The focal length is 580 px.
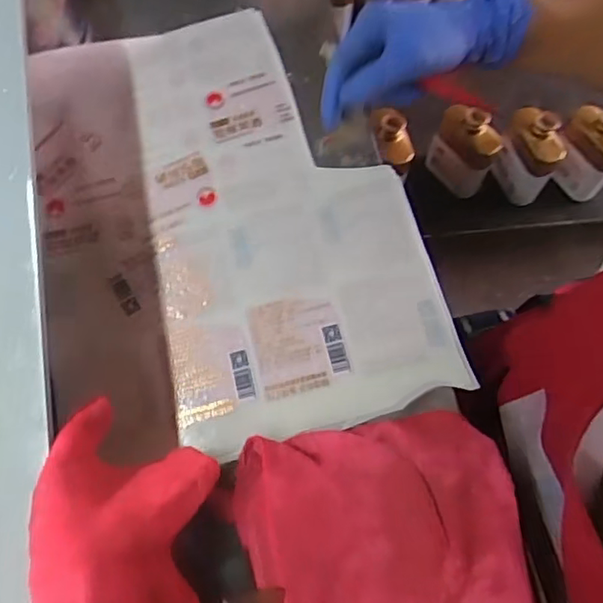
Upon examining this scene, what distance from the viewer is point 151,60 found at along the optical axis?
533mm

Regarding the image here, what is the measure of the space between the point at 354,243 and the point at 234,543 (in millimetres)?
239

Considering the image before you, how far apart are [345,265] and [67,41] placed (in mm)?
343

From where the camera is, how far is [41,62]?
0.509 metres

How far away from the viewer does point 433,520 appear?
1.165 feet

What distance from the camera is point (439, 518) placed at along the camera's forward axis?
1.166 ft

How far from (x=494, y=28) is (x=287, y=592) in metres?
0.391

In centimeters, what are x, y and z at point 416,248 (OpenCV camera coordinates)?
(9.1, -4.2, 46.2)

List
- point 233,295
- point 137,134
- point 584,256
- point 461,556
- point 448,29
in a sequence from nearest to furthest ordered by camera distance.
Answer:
point 461,556 → point 448,29 → point 233,295 → point 137,134 → point 584,256

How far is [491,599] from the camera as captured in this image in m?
0.336

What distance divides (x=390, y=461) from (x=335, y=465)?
0.035 m

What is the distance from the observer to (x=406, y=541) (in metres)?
0.352

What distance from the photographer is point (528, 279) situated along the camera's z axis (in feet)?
3.712

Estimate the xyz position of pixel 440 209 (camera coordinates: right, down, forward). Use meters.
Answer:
(0.253, -0.167, 1.059)

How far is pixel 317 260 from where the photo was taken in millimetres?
468

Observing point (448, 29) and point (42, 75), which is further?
point (42, 75)

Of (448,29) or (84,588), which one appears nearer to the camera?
(84,588)

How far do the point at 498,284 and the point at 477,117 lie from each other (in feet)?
1.091

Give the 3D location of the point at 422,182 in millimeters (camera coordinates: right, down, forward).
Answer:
(226, -224, 1091)

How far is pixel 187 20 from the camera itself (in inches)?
21.45

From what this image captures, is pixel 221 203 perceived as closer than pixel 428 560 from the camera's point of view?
No

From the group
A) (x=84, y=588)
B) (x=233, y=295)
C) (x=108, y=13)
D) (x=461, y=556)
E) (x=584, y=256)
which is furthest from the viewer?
(x=584, y=256)

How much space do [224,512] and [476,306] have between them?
0.857 m
